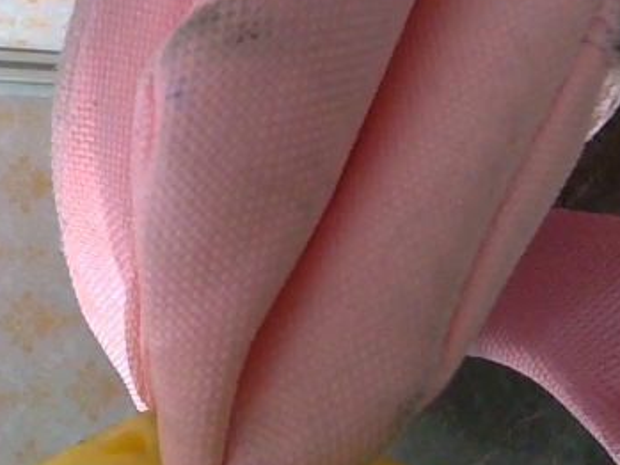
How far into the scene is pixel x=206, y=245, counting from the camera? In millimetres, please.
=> 65 mm
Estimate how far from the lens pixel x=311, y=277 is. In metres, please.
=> 0.071 m
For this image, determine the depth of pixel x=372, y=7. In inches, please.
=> 2.7 in
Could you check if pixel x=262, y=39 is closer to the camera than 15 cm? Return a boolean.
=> true
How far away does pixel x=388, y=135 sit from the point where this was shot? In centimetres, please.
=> 7.2 cm
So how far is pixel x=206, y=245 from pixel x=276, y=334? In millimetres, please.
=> 12 mm
